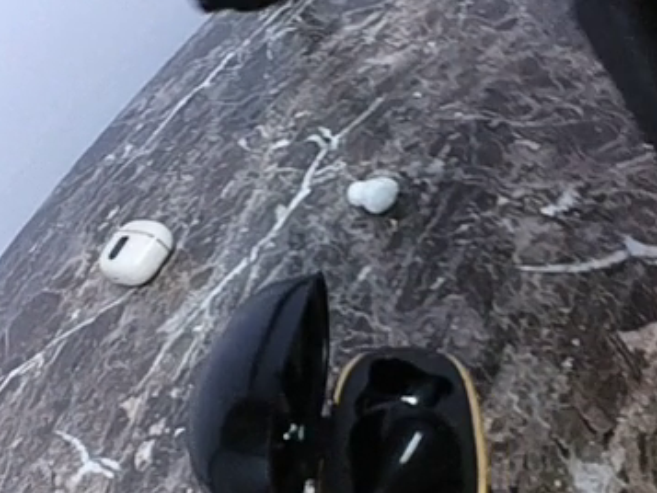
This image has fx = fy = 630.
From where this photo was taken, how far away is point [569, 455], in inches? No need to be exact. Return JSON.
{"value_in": 7}
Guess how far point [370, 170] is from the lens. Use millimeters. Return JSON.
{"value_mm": 344}
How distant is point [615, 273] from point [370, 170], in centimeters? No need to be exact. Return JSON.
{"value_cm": 16}
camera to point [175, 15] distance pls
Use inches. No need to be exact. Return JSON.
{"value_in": 30}
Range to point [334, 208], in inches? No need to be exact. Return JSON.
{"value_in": 13}
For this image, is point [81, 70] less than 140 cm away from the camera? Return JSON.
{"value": true}
